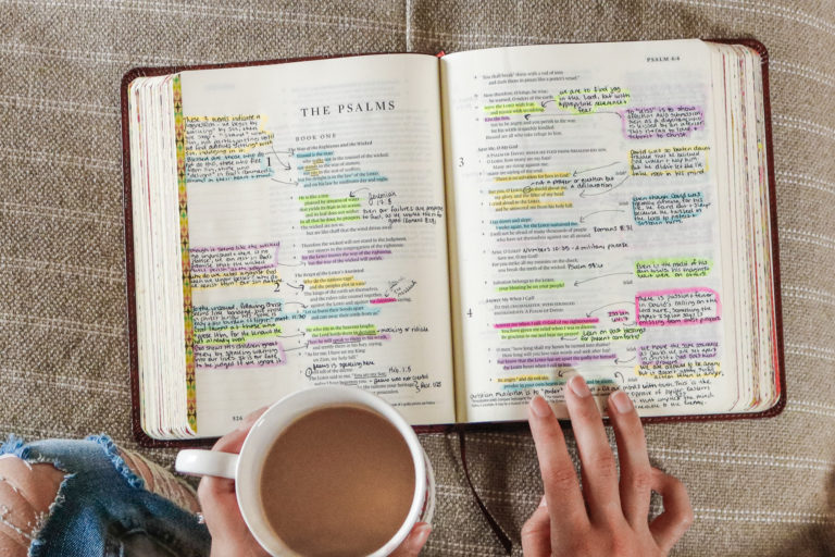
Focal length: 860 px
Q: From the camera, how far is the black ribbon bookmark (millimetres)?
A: 441 mm.
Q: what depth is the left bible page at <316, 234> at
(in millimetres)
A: 424 mm.
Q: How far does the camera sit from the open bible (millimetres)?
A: 423 mm.
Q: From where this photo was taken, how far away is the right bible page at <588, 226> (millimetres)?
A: 422 mm.
